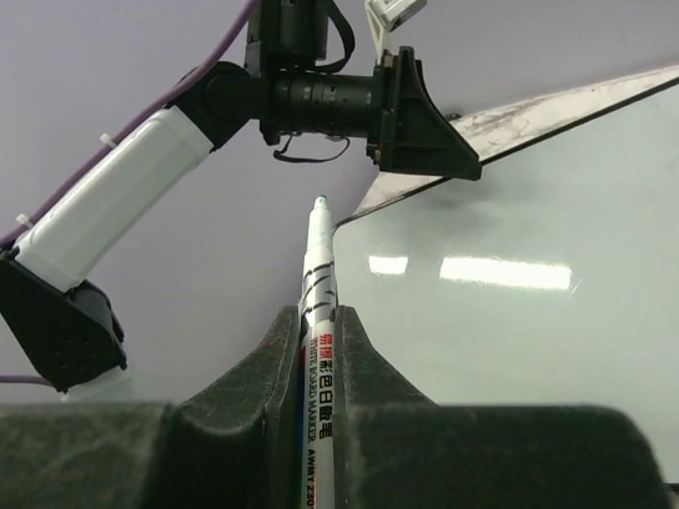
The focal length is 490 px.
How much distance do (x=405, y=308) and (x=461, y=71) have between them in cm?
52.9

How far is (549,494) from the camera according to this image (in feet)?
0.10

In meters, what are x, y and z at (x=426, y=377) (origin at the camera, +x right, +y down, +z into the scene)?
(0.083, 0.117, 0.466)

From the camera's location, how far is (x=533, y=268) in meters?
0.43

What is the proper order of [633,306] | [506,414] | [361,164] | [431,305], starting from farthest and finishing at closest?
[361,164] > [431,305] > [633,306] > [506,414]

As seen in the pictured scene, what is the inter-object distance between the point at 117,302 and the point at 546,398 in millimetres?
634

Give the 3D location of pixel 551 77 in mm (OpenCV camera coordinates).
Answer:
(330, -275, 755)

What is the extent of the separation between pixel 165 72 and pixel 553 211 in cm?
64.7

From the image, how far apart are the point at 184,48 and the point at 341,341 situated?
834mm

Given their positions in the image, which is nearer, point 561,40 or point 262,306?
point 561,40

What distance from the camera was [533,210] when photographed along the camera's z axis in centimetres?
46.4

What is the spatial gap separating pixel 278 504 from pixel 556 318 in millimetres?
400

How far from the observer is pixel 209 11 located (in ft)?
2.75

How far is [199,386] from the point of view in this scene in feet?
2.80

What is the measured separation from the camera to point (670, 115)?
0.42 m

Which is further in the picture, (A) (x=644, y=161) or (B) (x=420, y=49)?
(B) (x=420, y=49)

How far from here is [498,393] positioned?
1.418ft

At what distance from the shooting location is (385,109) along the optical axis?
400 mm

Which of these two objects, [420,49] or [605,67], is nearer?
[605,67]

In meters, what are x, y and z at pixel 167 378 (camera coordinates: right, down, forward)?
(-0.287, 0.208, 0.820)

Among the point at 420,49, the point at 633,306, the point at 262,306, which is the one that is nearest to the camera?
the point at 633,306

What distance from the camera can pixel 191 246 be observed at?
2.737ft

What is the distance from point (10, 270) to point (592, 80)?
76.9 centimetres
